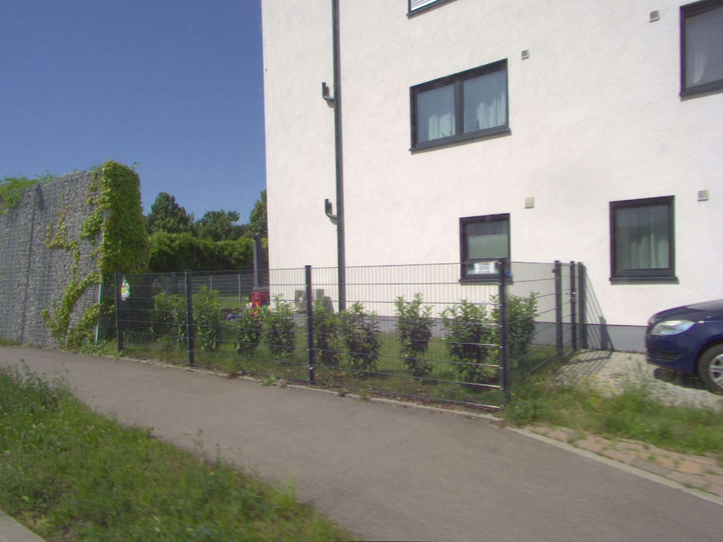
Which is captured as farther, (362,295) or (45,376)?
(362,295)

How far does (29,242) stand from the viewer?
1113 cm

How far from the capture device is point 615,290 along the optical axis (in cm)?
739

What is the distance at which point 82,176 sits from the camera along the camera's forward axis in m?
9.90

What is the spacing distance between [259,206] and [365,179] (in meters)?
54.5

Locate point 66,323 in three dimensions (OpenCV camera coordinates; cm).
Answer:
(-625, 108, 969)

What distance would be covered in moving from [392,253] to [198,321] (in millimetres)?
4384

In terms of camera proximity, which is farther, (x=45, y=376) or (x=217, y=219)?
(x=217, y=219)

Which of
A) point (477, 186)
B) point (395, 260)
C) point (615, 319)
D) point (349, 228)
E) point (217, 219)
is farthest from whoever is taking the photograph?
point (217, 219)

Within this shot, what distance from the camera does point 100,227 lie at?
9397mm

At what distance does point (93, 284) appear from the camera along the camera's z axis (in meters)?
9.36

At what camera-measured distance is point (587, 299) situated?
765 cm

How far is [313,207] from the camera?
11505mm

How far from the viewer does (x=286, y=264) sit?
12.2 metres

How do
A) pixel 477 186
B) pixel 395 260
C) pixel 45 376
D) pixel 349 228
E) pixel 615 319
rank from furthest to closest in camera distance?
pixel 349 228, pixel 395 260, pixel 477 186, pixel 615 319, pixel 45 376

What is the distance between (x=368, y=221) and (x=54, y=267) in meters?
7.14

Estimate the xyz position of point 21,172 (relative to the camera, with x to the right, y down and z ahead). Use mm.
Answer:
(-9077, -2525, 12335)

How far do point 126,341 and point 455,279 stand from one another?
655cm

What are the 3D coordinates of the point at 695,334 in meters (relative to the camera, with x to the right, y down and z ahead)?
(3.73, 0.68, 4.78)

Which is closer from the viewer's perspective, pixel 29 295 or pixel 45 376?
pixel 45 376

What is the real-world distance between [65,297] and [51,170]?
15.6ft

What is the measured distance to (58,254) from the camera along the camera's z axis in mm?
10217

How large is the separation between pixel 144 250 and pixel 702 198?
1047cm
